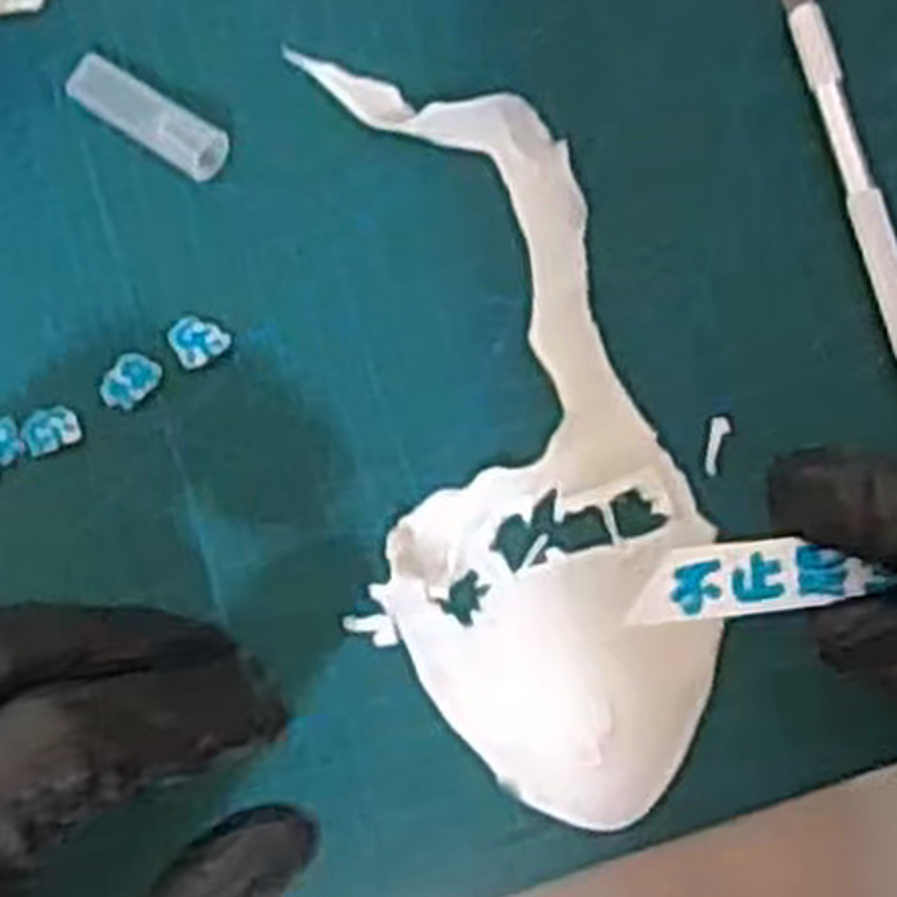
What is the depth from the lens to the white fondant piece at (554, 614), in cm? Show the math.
Edge pixels: (486, 92), (568, 823)
Physical size parallel to the image plane: about 16.8 cm
Size in pixels = sqrt((568 - 486)^2 + (823 - 92)^2) = 736 px
Focal length: about 1550 px
Distance = focal length * physical size / size in pixels = 1550 * 16.8 / 736 = 35.4 cm
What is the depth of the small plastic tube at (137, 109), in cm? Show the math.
Edge pixels: (72, 71), (225, 165)
Physical size parallel to the image plane: about 4.2 cm
Size in pixels = sqrt((225 - 72)^2 + (165 - 71)^2) = 180 px
Distance = focal length * physical size / size in pixels = 1550 * 4.2 / 180 = 36.2 cm
